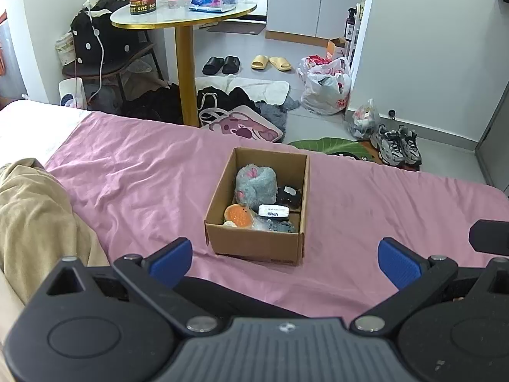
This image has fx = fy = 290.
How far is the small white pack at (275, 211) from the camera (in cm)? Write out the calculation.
Actual span ~ 5.5 cm
Edge pixels: (258, 209), (289, 214)
Apparent span = sqrt((289 - 258)**2 + (214 - 209)**2) = 31 px
Distance from the camera = focal length * actual span / apparent span = 290 * 5.5 / 31 = 51.5 cm
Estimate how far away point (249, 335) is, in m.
0.06
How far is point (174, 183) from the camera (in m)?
0.61
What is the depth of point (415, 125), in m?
1.59
